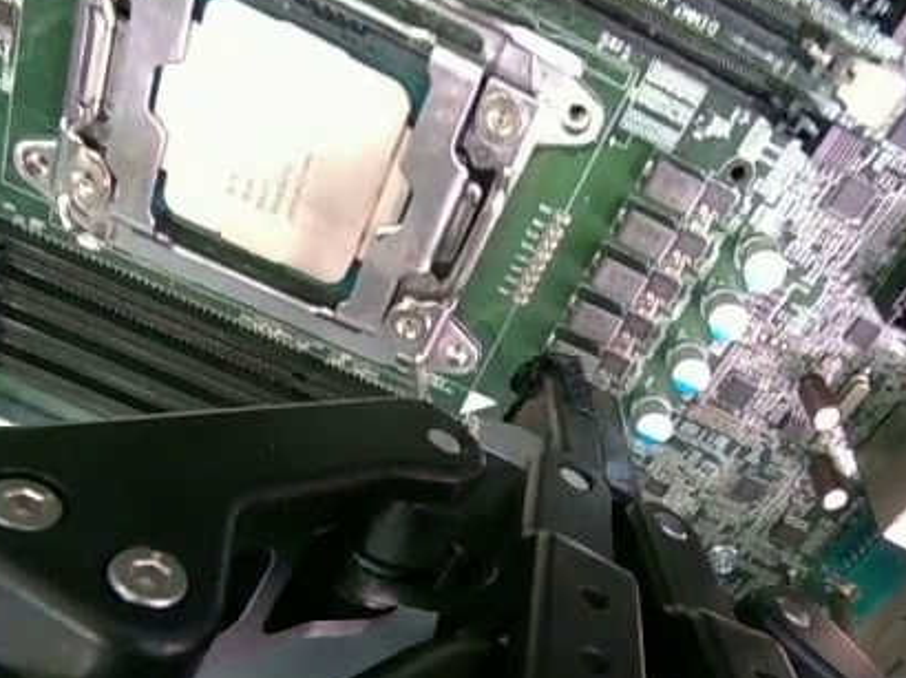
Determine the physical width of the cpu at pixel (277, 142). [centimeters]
4.3
